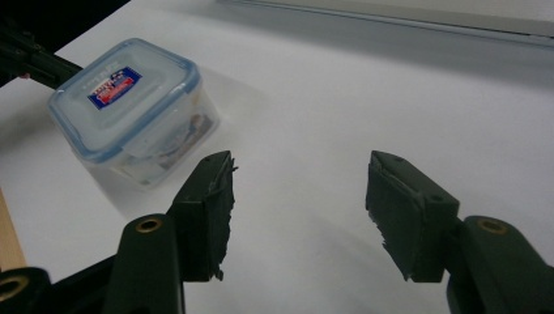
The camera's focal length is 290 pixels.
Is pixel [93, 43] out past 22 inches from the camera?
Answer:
Nope
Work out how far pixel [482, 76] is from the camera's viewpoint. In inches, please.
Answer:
7.0 inches
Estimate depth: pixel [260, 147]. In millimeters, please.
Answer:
201 millimeters
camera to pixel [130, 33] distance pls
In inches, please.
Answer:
15.1 inches
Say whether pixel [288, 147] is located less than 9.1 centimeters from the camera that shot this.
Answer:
Nope
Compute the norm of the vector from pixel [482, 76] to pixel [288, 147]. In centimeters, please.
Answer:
13.1 centimeters
